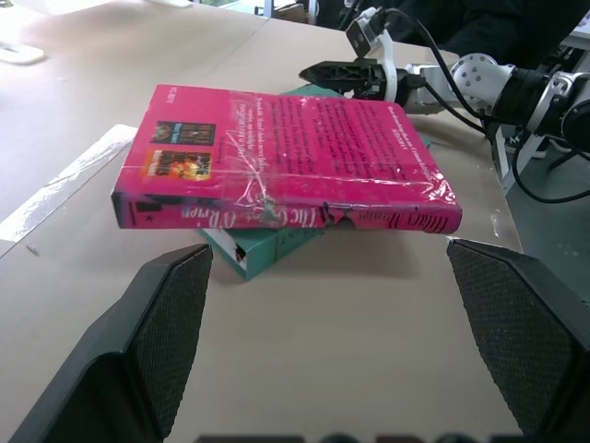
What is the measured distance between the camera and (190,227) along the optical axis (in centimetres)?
23.6

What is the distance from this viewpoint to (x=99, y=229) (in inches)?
10.67

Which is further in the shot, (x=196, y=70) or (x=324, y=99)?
(x=196, y=70)

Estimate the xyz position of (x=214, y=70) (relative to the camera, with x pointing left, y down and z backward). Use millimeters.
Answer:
(115, -218, -518)

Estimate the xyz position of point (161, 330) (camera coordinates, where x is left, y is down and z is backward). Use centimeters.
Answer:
(2.5, 2.1, -6.9)

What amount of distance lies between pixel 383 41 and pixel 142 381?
0.42 meters

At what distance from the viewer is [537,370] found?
0.07 meters

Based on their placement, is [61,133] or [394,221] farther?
[61,133]

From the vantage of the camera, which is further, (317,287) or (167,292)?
(317,287)

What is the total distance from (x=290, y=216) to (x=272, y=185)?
2.4 centimetres

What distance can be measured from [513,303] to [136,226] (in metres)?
0.21

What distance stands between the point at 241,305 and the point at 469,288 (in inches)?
6.71

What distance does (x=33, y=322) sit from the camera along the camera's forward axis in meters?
0.21

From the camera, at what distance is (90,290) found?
234 mm

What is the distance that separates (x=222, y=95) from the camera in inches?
12.27

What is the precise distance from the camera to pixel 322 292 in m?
0.25

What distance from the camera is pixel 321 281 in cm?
26.0

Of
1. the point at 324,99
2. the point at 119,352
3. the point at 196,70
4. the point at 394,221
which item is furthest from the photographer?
the point at 196,70

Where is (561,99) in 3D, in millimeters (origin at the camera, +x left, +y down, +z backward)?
(-268, -124, -361)

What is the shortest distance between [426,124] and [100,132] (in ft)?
1.23

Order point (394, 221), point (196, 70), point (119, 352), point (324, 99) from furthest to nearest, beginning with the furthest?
point (196, 70)
point (324, 99)
point (394, 221)
point (119, 352)

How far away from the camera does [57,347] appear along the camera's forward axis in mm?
205

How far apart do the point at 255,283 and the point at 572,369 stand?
207 mm
